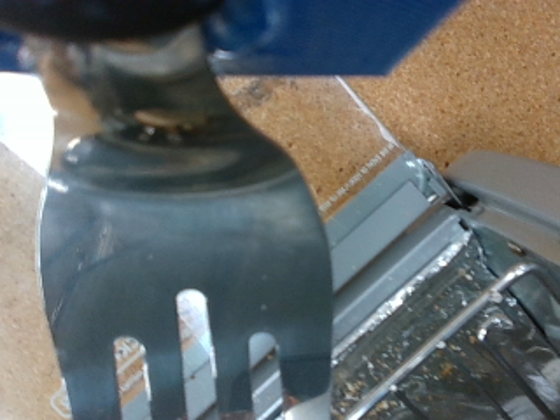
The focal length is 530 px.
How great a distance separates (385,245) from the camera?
0.686 ft

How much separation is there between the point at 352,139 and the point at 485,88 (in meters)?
0.07

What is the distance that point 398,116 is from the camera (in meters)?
0.28

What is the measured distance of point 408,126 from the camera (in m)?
0.28

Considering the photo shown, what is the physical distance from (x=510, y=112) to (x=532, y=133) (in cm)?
1.8

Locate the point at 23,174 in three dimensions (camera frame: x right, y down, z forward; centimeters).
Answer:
(-12.5, -1.6, 25.5)

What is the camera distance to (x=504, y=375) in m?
0.23

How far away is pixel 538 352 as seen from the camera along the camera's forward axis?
9.13 inches

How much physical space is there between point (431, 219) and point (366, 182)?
0.094ft

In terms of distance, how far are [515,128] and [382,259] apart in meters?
0.13

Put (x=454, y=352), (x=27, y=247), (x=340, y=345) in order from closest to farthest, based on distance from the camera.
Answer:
1. (x=340, y=345)
2. (x=454, y=352)
3. (x=27, y=247)

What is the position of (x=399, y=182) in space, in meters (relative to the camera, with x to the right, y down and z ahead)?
(0.044, -0.010, 0.210)

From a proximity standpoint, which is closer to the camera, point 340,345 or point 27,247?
point 340,345

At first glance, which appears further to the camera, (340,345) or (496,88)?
(496,88)

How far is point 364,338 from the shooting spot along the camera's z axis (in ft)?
0.66

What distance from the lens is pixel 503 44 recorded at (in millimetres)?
274

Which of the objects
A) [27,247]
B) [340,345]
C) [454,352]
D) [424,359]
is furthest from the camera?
[27,247]

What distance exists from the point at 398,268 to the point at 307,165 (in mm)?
90

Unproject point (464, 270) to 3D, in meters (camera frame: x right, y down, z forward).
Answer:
(0.068, 0.024, 0.207)

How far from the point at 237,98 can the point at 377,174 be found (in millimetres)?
87

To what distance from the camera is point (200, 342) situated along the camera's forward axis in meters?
0.22

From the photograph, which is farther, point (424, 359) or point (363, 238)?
point (363, 238)

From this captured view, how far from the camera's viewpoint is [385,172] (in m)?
0.21
